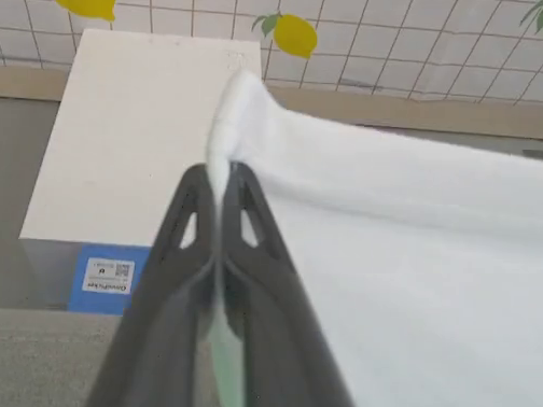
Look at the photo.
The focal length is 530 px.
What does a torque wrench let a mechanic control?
It lets a mechanic control how much turning force is applied to a bolt or nut.
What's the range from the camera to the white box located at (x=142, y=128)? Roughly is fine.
544mm.
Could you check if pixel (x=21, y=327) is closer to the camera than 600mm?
Yep.
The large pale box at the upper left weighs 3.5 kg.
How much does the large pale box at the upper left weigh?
It weighs 3.5 kg.
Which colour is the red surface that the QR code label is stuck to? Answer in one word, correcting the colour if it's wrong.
Blue
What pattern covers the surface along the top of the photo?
It has a grid of dark lines on white, decorated with yellow lemons and green leaves.
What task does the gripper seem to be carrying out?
It seems to be lifting or moving a piece of white cloth.
